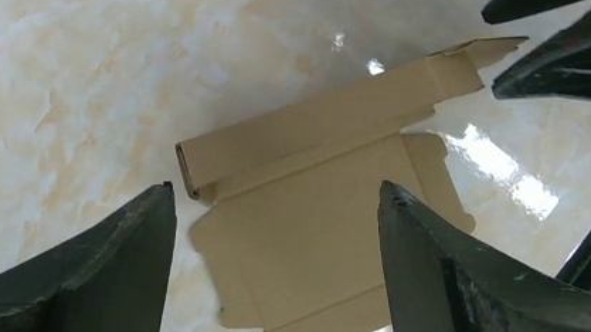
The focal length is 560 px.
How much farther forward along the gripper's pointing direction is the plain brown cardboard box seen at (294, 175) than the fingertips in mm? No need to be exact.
117
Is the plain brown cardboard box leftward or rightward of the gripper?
right
